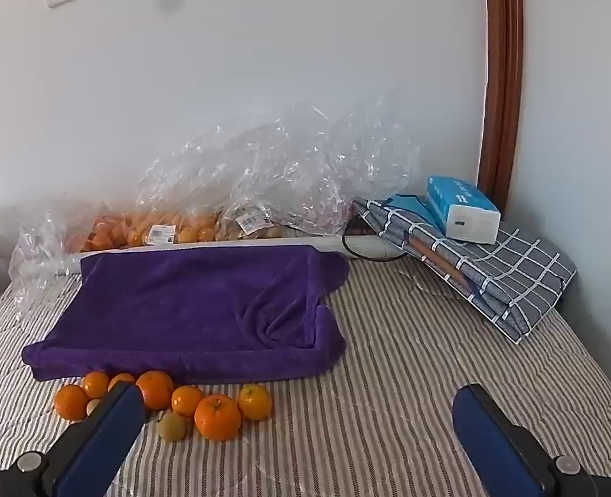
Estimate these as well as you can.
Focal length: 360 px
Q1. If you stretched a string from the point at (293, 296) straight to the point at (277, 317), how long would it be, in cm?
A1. Straight line: 4.3cm.

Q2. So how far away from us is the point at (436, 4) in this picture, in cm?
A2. It's 54.4cm away.

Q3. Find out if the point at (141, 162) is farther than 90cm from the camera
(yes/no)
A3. No

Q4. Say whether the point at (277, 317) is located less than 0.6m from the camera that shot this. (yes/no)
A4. Yes

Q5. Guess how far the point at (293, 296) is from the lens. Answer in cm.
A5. 46.5cm from the camera.

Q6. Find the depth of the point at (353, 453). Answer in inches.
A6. 11.2in, roughly.

